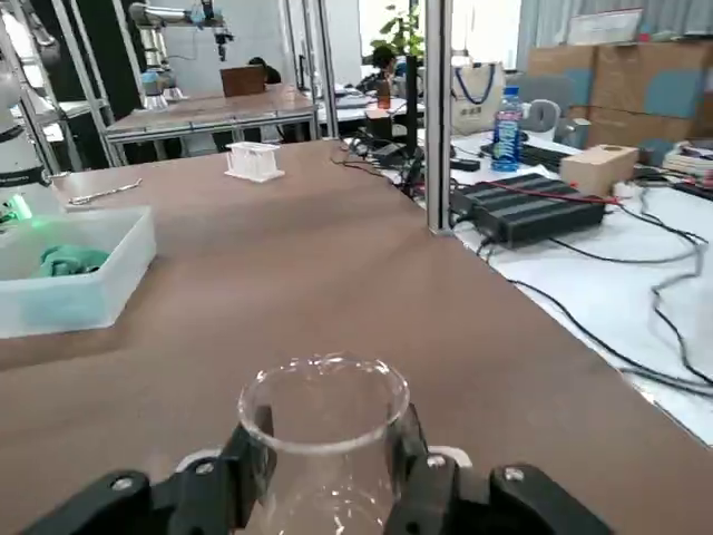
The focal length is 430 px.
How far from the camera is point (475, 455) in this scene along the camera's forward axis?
0.426 m

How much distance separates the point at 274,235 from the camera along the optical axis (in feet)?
3.232

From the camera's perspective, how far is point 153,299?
76.2cm

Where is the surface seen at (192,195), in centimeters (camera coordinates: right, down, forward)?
(-51.1, -22.7, 132.6)

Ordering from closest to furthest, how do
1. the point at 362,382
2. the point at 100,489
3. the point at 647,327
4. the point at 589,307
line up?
1. the point at 100,489
2. the point at 362,382
3. the point at 647,327
4. the point at 589,307

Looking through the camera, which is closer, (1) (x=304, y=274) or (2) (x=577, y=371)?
(2) (x=577, y=371)

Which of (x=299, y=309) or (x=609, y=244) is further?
(x=609, y=244)

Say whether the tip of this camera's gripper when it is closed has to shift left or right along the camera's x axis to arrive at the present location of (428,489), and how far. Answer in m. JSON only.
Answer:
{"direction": "right", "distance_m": 0.024}

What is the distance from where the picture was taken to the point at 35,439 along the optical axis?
1.610 ft

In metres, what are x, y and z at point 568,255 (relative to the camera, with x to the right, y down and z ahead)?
(0.388, -0.025, 0.791)

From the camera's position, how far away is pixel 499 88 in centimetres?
174.9

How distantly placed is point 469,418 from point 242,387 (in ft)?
0.913

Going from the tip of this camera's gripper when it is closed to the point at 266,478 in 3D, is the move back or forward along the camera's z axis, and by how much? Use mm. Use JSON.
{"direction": "back", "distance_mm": 29}

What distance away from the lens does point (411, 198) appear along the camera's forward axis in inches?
45.20

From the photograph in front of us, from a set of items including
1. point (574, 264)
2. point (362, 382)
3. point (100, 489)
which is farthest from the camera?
point (574, 264)

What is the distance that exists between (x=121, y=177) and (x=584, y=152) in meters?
1.550

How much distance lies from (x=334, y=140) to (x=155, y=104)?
1.789 meters

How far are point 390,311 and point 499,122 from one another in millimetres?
874

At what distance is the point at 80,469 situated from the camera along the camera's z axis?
449 mm

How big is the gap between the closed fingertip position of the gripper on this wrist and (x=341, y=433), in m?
0.010

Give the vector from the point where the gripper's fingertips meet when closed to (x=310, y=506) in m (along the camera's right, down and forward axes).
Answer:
(-0.006, 0.016, -0.028)

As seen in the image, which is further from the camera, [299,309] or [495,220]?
[495,220]

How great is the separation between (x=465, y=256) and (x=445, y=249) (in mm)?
50

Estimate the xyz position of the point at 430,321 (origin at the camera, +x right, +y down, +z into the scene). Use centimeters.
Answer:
(10.7, 7.7, 63.6)

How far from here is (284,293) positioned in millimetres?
746

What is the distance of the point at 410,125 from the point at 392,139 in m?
0.098

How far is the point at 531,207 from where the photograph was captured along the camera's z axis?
0.865 meters
